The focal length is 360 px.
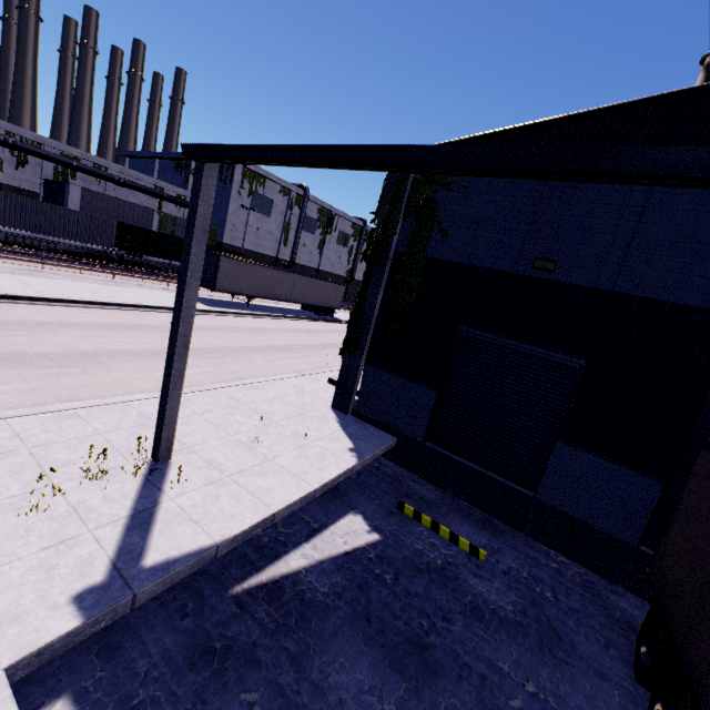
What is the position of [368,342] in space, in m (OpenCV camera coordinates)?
(0.42, -0.39, 10.88)

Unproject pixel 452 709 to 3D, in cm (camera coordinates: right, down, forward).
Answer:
(122, 445, 445)

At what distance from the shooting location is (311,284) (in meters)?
34.1

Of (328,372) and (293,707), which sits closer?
(293,707)

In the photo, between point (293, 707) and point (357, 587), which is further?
point (357, 587)

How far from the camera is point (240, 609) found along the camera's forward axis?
4.94 metres

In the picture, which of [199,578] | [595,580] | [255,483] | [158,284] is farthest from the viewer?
[158,284]

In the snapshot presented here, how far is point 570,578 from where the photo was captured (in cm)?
799

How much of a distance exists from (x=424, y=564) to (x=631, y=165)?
710 cm

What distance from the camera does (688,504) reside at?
20.5 ft

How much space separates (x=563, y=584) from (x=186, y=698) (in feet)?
24.7

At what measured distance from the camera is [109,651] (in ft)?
13.1

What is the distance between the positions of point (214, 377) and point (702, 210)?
13.2 metres

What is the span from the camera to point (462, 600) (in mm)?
6336

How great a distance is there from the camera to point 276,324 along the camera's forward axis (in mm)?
26250

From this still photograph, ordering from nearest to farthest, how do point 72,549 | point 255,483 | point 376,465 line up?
point 72,549 → point 255,483 → point 376,465

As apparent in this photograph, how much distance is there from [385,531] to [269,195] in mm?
52424

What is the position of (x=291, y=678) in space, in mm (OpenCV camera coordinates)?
(-766, 3882, 4262)

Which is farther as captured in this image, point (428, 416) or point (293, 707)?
point (428, 416)

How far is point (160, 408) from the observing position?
6.41 m

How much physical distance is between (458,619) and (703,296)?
747 centimetres

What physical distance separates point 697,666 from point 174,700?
6.09 metres

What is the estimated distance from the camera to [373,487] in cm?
944
